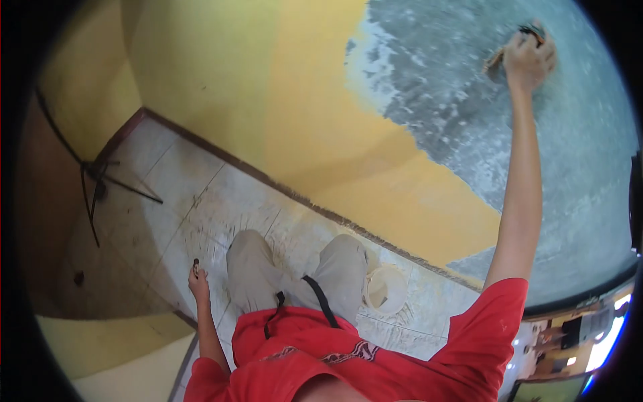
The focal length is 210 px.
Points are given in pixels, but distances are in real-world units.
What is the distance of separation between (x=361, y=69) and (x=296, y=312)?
25.41 inches

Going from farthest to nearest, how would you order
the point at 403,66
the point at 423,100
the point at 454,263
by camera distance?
1. the point at 454,263
2. the point at 423,100
3. the point at 403,66

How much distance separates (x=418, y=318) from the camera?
37.00 inches

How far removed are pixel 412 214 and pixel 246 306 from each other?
65.7 centimetres

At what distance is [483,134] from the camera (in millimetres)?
361

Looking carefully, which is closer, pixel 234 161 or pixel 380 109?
pixel 380 109

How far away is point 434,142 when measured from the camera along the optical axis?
17.75 inches

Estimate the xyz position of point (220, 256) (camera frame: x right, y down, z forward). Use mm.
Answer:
(-493, 242, 813)

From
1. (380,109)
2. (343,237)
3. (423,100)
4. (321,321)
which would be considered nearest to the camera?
(423,100)

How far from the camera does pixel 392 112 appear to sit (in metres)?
0.44

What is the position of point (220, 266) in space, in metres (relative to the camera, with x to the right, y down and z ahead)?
(-0.486, 0.283, 0.792)

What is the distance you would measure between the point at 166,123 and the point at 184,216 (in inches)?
24.63

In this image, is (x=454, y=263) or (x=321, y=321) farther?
(x=454, y=263)

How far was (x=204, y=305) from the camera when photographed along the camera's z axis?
1.441 ft

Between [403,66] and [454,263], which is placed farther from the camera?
[454,263]

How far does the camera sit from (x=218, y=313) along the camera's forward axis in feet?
2.32

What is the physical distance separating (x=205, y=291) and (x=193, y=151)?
31.37 inches

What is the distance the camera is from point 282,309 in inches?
20.93

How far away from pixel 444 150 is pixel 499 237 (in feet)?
0.94

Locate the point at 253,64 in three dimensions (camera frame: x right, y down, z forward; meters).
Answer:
(-0.215, -0.391, 0.460)

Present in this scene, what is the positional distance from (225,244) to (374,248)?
29.04 inches

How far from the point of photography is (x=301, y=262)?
3.019 ft

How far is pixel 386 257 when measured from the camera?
3.453 feet
